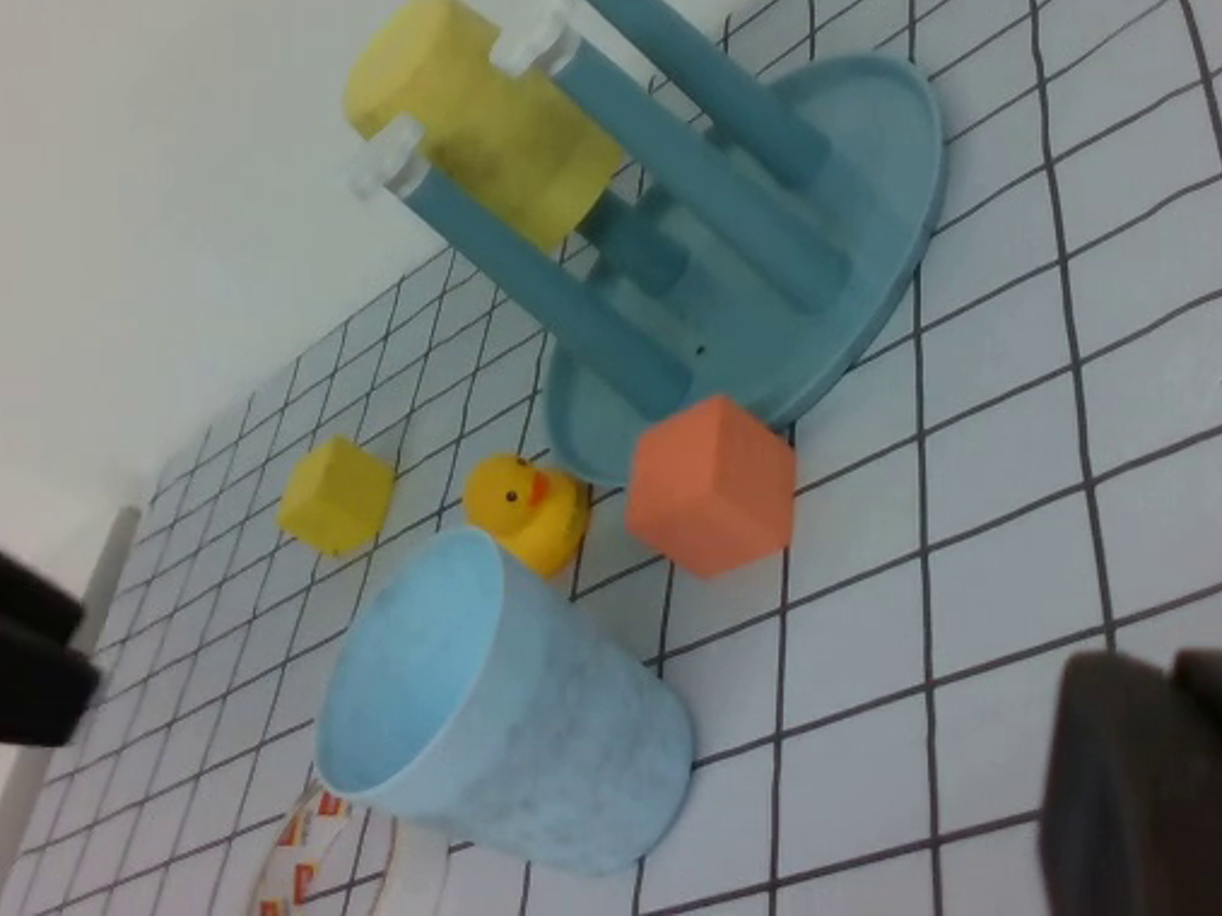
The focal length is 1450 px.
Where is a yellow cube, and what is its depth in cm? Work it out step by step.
Position in the image: (336, 495)
Edges: (313, 546), (361, 451)
Size in the image = √((361 − 313)² + (546 − 451)²) = 106 px
Real size ≈ 4.3 cm
Depth = focal length × real size ÷ size in the image = 1450 × 4.3 ÷ 106 = 58.8 cm
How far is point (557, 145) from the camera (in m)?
0.465
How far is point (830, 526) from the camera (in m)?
0.379
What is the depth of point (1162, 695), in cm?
10.4
